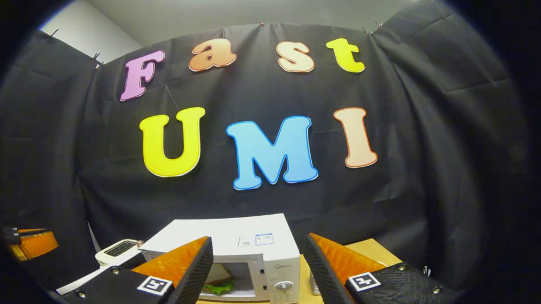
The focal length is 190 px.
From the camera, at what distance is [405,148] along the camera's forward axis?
2.418 feet

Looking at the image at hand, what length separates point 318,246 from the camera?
0.120 m

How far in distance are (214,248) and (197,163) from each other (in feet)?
1.377

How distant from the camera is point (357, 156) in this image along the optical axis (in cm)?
77.0

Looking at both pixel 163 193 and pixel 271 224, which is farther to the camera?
pixel 163 193

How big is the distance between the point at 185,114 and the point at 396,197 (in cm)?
107.5

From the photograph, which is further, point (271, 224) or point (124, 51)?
point (124, 51)

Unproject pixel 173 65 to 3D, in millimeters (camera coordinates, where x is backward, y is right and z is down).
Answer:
(-717, -465, -498)

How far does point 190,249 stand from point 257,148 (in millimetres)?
641

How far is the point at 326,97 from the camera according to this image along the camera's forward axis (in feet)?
2.631

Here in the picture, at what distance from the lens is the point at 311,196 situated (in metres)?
0.747

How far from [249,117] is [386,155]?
679 millimetres

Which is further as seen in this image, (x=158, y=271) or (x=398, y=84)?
(x=398, y=84)

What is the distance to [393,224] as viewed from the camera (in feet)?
2.330

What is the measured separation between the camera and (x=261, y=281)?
0.356 metres

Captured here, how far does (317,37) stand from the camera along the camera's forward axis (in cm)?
83.1

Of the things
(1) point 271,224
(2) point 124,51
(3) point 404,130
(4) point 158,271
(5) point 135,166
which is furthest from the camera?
(2) point 124,51

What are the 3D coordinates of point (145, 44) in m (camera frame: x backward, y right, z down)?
(-1.476, -1.508, -1.588)

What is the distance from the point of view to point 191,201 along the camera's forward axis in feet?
2.237

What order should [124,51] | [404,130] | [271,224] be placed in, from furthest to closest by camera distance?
[124,51] → [404,130] → [271,224]

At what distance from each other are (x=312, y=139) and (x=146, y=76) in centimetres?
88.4

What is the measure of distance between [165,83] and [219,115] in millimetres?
344

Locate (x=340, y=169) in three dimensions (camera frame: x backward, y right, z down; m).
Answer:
(-0.767, 0.310, 0.084)
